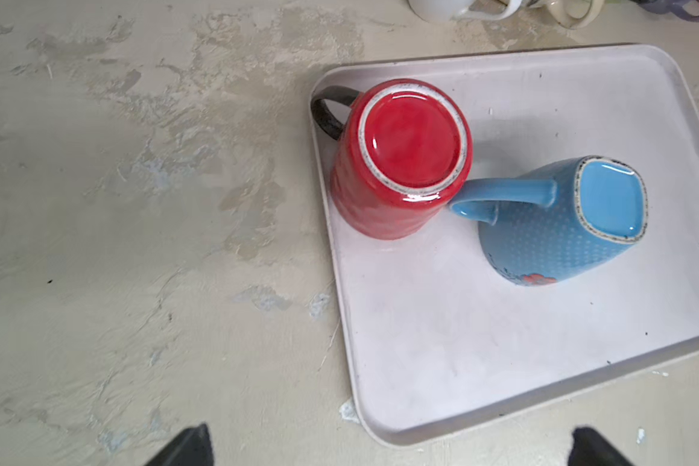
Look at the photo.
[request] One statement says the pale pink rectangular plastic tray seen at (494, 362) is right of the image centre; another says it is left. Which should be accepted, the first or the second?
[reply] The first.
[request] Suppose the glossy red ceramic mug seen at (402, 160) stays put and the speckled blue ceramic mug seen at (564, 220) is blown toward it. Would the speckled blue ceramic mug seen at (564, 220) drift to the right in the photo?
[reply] No.
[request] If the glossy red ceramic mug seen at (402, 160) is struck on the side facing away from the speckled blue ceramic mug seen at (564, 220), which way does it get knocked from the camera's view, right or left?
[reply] Right.
